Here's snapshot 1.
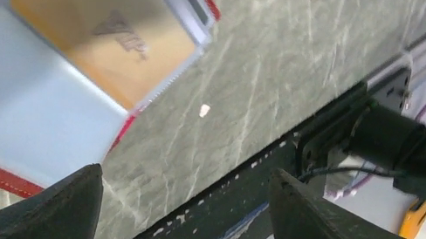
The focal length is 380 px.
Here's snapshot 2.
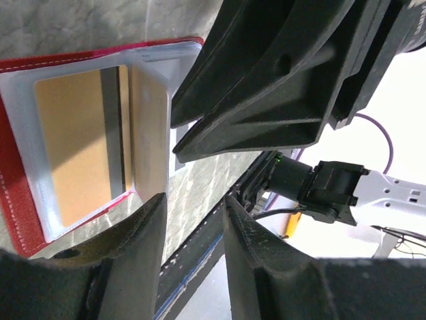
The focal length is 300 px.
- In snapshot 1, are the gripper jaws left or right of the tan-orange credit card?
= right
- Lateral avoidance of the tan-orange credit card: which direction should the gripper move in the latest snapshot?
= right
